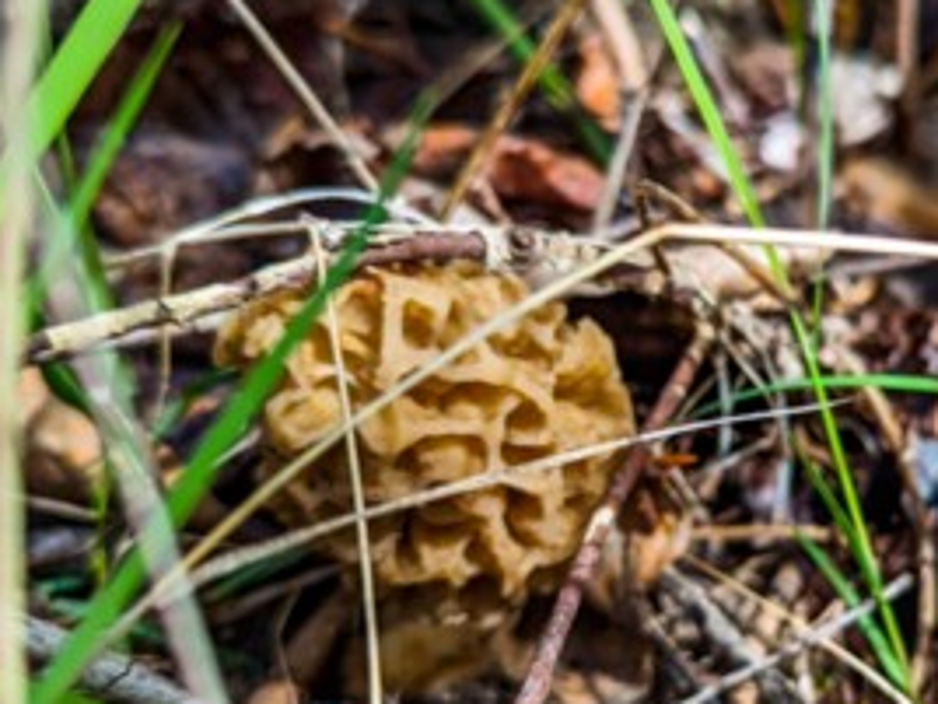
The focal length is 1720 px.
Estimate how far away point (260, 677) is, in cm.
22.7
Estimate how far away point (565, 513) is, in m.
0.224
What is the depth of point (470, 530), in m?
0.224
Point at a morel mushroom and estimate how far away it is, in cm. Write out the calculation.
Pixel: (442, 443)
Endpoints: (372, 267), (509, 614)
Size in the image = sqrt((509 - 372)^2 + (614 - 267)^2) = 373 px
Physical size: about 4.8 cm
Depth = focal length * physical size / size in the image = 1720 * 4.8 / 373 = 22.1 cm
